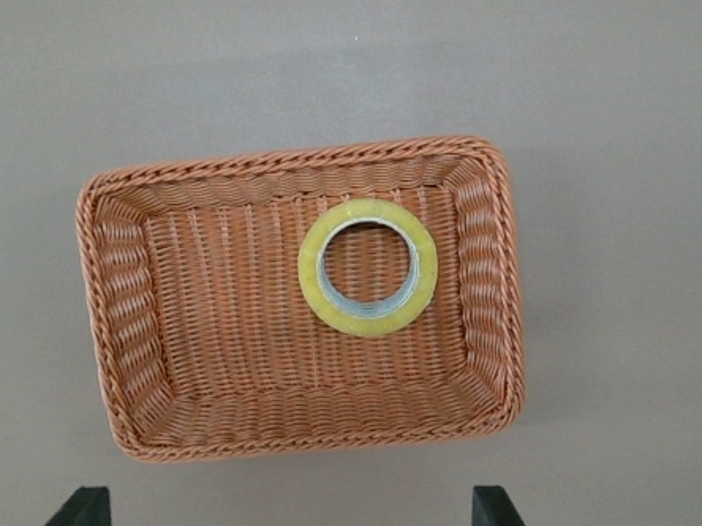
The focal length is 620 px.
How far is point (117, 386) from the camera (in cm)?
50.2
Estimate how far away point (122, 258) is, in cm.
51.8
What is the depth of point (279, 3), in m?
0.522
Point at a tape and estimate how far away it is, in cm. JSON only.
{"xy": [309, 274], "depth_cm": 49.1}
